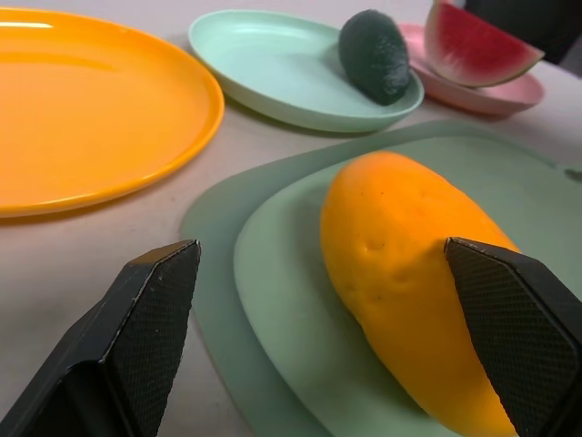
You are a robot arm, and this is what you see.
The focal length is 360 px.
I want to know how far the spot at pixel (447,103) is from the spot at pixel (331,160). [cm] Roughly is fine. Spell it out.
eighteen centimetres
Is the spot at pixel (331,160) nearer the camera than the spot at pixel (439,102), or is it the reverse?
the spot at pixel (331,160)
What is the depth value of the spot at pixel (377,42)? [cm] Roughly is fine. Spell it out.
twenty-eight centimetres
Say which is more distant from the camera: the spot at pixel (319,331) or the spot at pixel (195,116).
the spot at pixel (195,116)
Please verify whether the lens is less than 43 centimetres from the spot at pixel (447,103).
yep
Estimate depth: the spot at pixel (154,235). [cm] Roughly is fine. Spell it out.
fifteen centimetres
